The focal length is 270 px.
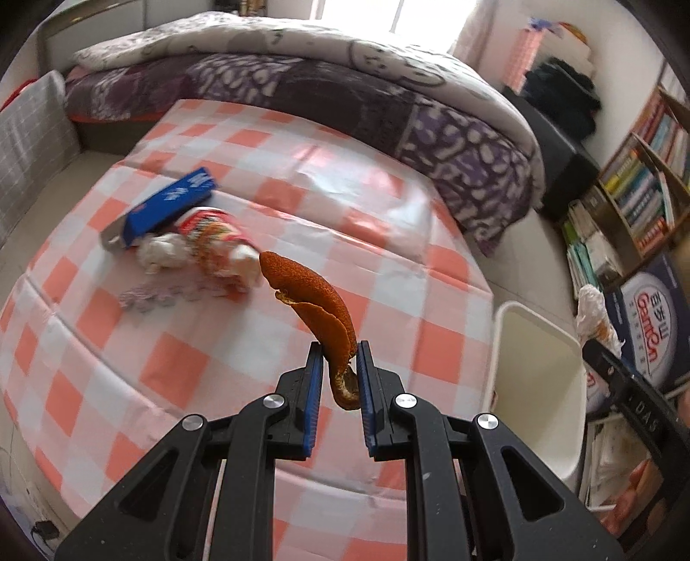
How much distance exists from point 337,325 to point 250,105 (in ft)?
1.75

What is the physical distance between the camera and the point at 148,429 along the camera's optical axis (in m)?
0.16

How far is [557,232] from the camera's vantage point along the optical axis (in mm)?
927

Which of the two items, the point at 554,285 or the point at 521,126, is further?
the point at 554,285

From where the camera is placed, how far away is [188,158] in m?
0.32

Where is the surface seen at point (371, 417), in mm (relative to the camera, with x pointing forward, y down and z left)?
(72, 39, -9)

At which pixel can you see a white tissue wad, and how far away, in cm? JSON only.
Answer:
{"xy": [160, 254], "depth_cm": 21.2}

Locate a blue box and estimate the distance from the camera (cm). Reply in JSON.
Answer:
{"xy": [172, 203], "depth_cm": 22.6}

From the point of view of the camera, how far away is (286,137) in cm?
38.0

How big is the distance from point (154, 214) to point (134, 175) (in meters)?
0.18

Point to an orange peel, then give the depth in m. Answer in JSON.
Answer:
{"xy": [314, 297], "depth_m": 0.116}

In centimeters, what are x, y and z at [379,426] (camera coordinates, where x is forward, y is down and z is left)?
(6.9, 4.1, -1.2)

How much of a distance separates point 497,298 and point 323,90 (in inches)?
26.21

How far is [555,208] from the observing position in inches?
35.02

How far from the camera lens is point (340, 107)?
1.330 feet

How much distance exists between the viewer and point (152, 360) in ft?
0.63

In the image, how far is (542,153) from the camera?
0.90m

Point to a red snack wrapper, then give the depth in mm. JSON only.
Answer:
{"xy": [215, 242], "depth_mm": 193}

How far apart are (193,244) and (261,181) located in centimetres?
14.7

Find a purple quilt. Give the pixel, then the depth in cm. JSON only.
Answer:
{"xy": [345, 99], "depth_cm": 39.7}

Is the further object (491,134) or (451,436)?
(491,134)

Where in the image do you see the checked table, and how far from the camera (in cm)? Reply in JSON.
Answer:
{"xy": [241, 345], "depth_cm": 21.8}

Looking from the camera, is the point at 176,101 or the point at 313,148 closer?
the point at 313,148
